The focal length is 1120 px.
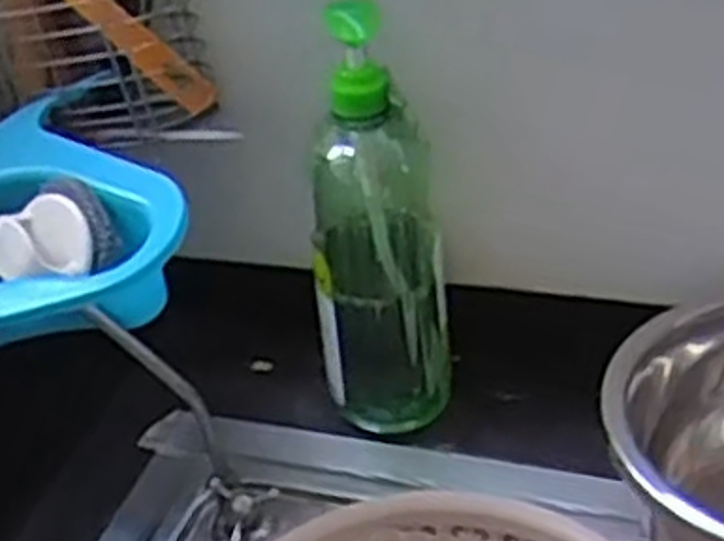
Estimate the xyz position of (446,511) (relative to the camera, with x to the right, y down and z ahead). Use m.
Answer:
(0.055, 0.156, 0.718)

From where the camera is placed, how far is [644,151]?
0.870 metres

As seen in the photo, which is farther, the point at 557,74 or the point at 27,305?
the point at 557,74

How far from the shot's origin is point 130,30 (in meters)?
0.745

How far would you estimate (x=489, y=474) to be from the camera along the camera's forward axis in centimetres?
77.4

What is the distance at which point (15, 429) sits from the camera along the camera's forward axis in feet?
2.753

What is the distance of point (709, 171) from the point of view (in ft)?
2.903

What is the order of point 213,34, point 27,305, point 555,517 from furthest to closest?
point 213,34 > point 555,517 > point 27,305

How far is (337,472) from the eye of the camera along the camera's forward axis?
0.793 meters

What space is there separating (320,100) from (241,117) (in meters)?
0.058

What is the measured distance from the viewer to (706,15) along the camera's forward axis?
0.738 metres

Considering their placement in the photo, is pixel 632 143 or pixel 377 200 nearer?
pixel 377 200

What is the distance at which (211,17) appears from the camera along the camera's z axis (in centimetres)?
79.5

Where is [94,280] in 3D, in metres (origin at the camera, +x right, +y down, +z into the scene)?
(-0.148, 0.006, 0.620)

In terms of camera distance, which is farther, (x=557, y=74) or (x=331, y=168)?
(x=557, y=74)

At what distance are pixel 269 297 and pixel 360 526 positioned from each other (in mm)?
257

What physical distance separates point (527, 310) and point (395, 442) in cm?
14.9

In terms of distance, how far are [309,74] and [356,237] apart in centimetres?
13.0

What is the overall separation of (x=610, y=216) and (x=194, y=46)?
36.6 centimetres

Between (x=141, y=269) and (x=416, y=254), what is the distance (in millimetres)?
225

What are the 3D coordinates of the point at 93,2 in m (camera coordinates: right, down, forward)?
(-0.176, -0.175, 0.742)

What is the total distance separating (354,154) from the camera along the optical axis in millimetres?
730

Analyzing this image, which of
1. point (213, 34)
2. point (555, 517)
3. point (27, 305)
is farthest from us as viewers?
point (213, 34)
